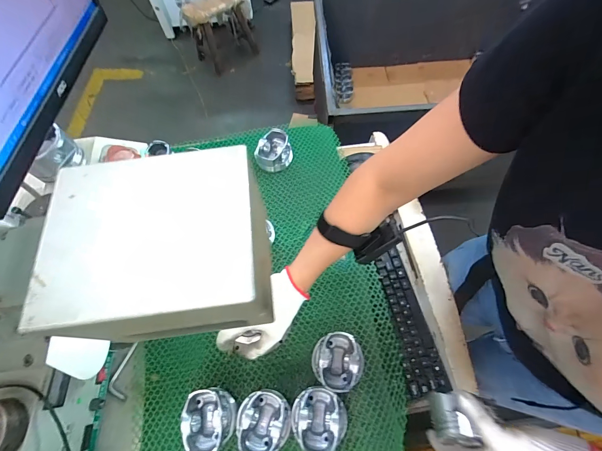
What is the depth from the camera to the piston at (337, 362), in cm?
46.6
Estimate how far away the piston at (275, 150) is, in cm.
66.3
